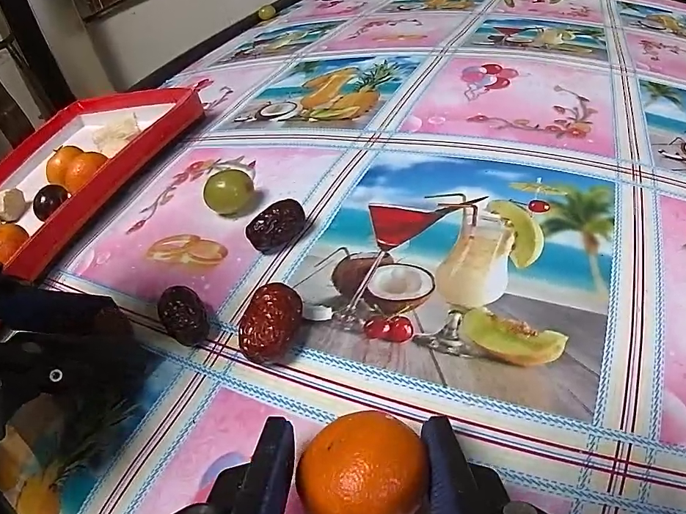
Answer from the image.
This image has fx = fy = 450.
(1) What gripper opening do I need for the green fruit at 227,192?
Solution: ~1.0 inches
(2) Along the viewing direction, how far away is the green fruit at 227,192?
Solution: ~8.4 inches
